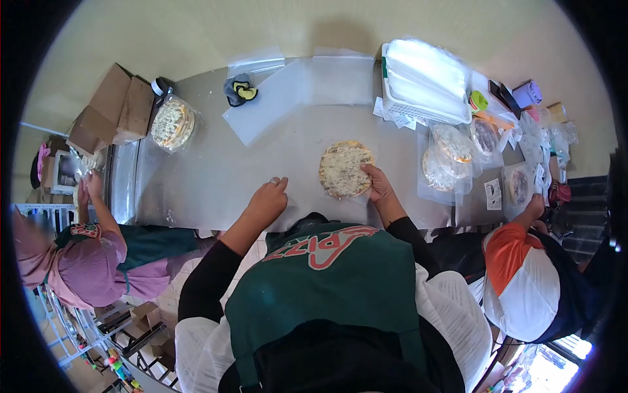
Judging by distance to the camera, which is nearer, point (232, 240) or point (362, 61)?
point (232, 240)

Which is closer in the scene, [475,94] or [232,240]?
[232,240]

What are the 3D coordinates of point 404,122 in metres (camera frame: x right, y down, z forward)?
(0.276, -0.243, 0.568)

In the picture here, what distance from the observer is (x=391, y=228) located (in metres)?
0.442

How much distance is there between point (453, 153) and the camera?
1.619 ft

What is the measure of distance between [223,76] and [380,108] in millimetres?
565

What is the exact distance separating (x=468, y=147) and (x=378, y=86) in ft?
1.177

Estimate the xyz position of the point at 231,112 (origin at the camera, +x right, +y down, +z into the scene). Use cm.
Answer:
(-28.1, -28.1, 56.5)

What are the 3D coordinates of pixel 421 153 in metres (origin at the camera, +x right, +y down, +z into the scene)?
(0.323, -0.141, 0.553)

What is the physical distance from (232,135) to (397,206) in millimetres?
526

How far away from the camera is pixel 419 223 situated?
1.831 ft

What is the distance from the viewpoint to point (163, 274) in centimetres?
58.3

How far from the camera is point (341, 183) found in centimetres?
51.3

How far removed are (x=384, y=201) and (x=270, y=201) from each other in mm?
272

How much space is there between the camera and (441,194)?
0.550 meters

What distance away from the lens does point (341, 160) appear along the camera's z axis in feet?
1.683

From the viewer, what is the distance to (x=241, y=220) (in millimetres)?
370

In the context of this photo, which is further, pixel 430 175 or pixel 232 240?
pixel 430 175

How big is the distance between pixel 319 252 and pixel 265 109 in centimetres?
49.7

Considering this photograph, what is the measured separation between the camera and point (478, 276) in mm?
484

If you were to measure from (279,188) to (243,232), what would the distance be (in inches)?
4.68
